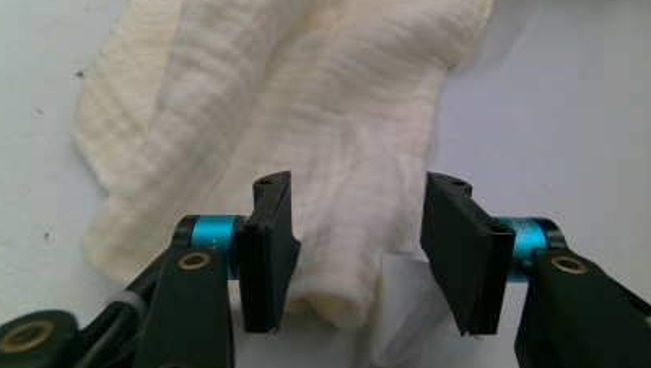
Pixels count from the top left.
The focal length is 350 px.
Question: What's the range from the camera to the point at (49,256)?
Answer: About 12.3 centimeters

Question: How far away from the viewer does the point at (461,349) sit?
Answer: About 11.3 centimeters

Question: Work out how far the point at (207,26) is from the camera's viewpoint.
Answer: About 11.8 centimeters

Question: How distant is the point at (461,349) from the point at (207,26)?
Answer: About 13.5 centimeters

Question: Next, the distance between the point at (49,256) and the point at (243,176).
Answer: About 7.4 centimeters

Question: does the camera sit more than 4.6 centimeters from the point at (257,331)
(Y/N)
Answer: Y

